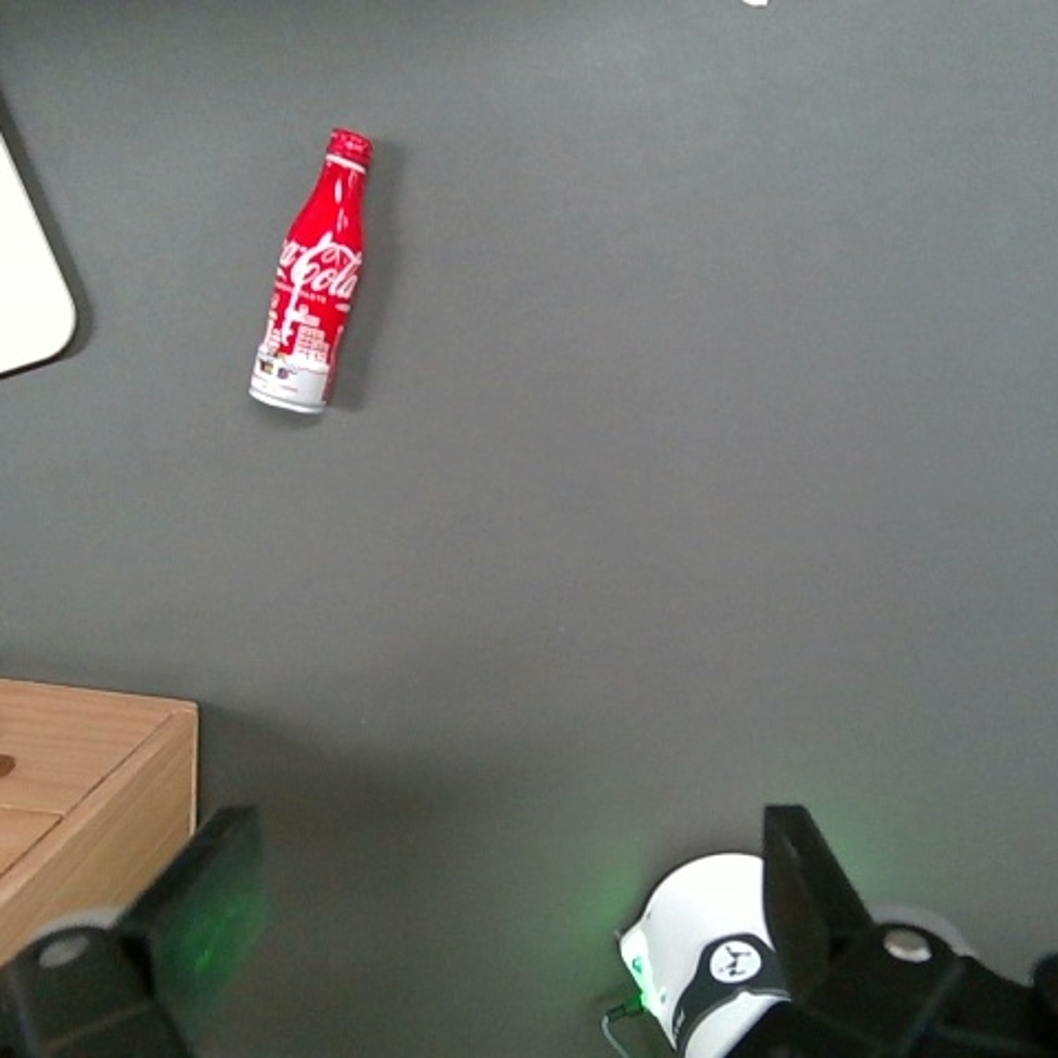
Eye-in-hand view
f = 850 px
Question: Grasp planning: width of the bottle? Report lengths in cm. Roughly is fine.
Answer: 5

